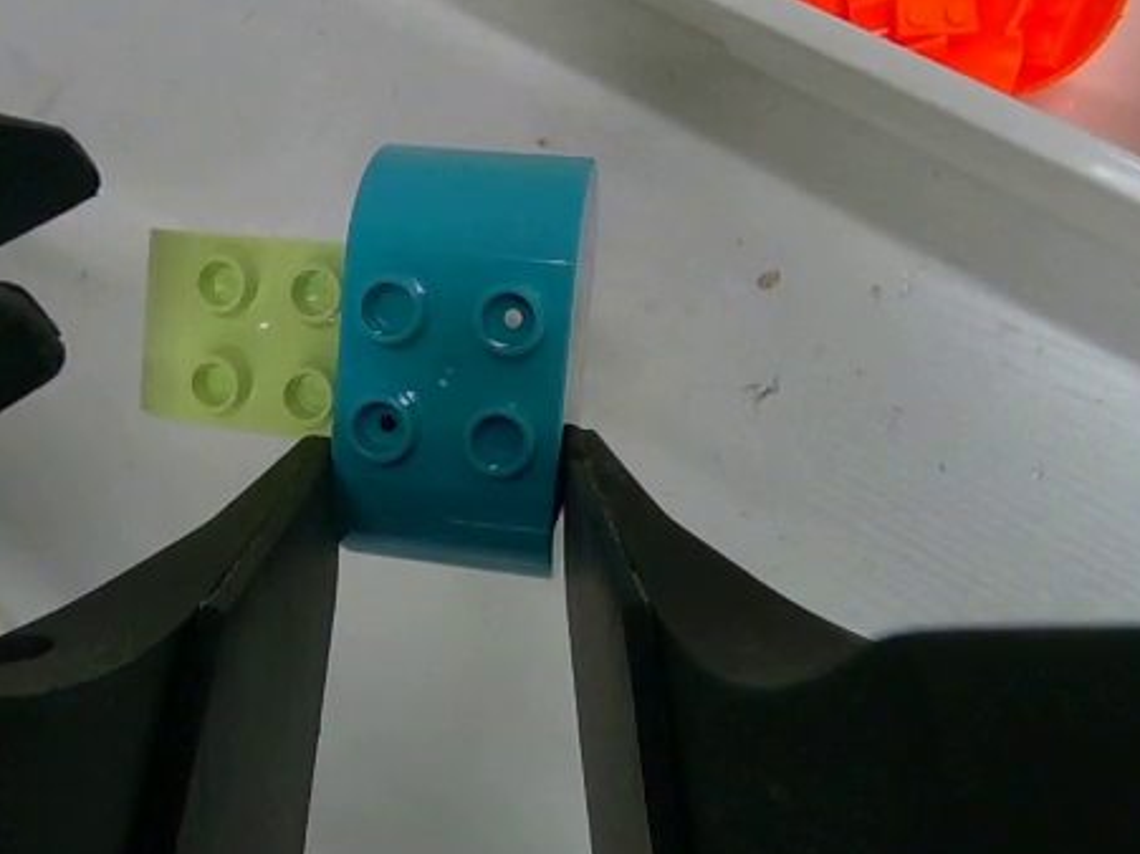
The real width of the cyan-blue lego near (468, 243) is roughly 31 mm.
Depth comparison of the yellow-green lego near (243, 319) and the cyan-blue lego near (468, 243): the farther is the yellow-green lego.
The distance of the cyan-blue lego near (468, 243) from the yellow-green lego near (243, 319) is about 45 mm.
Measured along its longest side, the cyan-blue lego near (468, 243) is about 56 mm.
